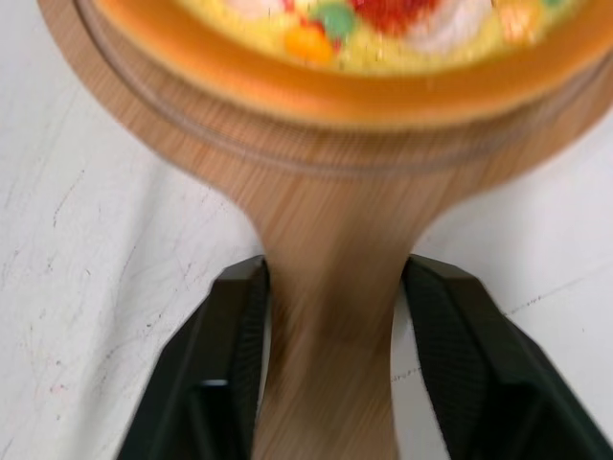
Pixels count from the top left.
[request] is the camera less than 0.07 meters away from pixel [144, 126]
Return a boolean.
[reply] False
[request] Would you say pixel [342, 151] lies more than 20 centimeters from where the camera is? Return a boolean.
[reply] False
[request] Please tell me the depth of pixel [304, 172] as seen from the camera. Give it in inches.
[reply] Roughly 4.1 inches
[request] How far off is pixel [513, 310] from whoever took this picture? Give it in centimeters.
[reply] Roughly 10.1 centimeters
